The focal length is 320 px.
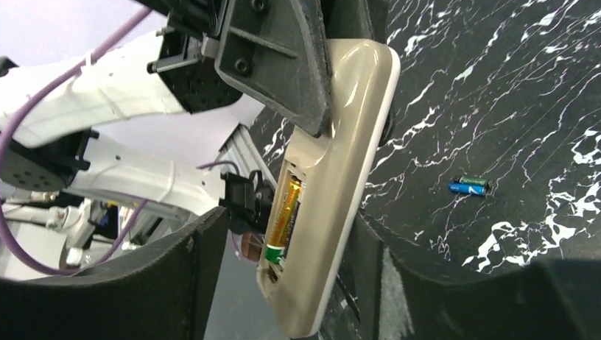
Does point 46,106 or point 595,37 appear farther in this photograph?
point 595,37

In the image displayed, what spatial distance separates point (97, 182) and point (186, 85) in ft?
0.728

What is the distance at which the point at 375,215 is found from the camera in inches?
18.76

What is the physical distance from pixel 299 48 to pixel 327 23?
2.09 inches

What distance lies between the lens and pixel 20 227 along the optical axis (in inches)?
48.32

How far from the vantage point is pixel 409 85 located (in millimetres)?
522

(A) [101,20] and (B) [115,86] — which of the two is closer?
(B) [115,86]

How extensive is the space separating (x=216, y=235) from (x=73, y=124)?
0.300 metres

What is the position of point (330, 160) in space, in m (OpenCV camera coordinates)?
(0.011, -0.003, 0.121)

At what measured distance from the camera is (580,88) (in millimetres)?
360

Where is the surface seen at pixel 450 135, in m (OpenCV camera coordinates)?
(0.209, -0.048, 0.443)

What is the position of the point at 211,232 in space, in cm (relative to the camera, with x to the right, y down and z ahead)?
(-3.0, 2.1, 10.6)

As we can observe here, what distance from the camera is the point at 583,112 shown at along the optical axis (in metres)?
0.349

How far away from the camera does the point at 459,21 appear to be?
50.2 centimetres

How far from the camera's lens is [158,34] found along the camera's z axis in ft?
0.958

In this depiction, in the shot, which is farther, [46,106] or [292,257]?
[46,106]

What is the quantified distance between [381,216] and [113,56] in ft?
1.249

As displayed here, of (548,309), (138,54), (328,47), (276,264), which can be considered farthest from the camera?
(138,54)

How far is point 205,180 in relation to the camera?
495mm

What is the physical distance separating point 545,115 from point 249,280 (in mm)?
531

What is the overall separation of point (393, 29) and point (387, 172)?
28.7 centimetres

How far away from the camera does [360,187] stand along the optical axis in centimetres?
12.3

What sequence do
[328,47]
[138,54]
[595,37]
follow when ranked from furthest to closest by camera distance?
[595,37] → [138,54] → [328,47]
